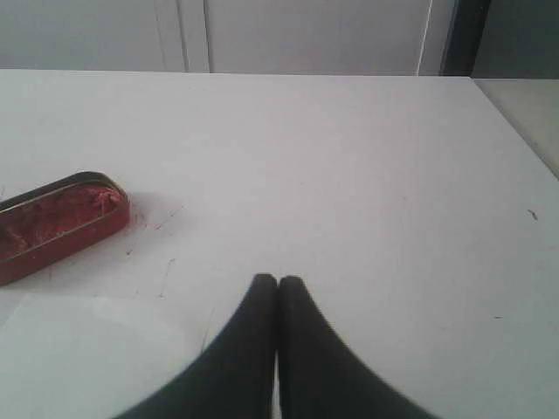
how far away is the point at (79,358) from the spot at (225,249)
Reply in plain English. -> About 12.7 cm.
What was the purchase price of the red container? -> The photo cannot show that.
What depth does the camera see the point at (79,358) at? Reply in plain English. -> I'd estimate 28.1 cm.
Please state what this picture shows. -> The picture shows a white surface with a red container at the left and the dark tips of a gripper at the bottom.
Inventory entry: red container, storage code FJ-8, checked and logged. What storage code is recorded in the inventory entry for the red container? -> The storage code is FJ-8.
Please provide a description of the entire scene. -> A mostly bare white surface with a few dark marks and reddish specks fills most of the view. A red container with a dark rim lies at the left edge, partly out of view. Two dark gripper fingers extend upward from the bottom, and pale grey panels stand behind the surface.
